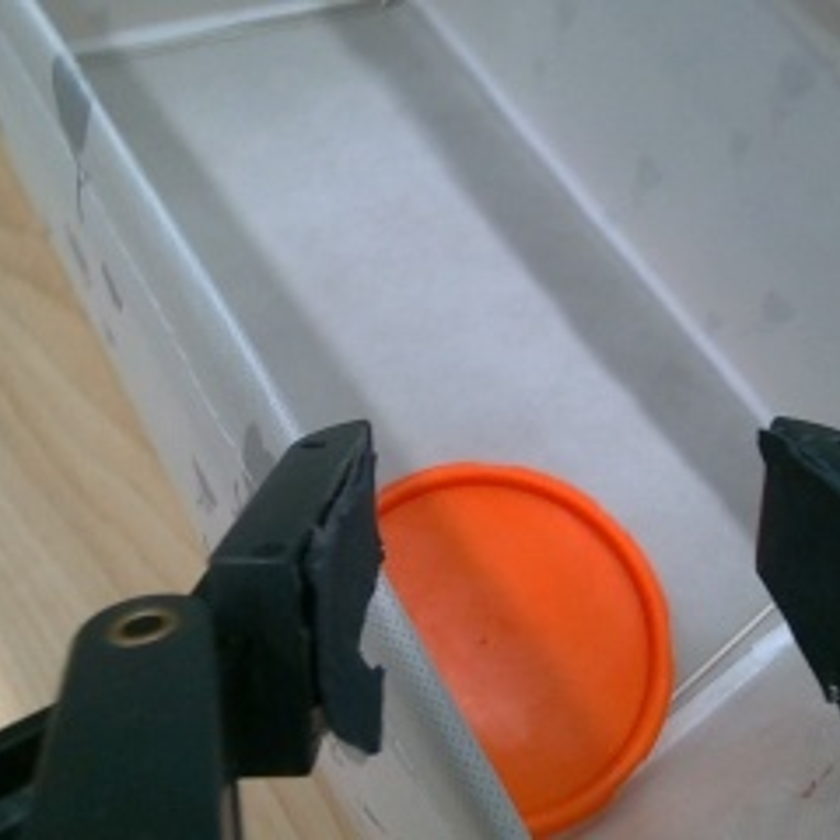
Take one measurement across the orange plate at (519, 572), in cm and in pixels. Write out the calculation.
Actual size ≈ 13.8 cm
Edges: (456, 468), (632, 771)
Size in the image = √((632 - 456)² + (771 - 468)²) = 350 px
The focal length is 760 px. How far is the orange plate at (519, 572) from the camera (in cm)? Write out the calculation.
Depth = focal length × actual size / size in the image = 760 × 13.8 / 350 = 30.0 cm
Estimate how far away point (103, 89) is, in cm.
40.9
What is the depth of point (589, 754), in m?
0.29
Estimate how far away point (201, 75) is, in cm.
43.0
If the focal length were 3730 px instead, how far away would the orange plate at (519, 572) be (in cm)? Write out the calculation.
Depth = focal length × actual size / size in the image = 3730 × 13.8 / 350 = 147.1 cm
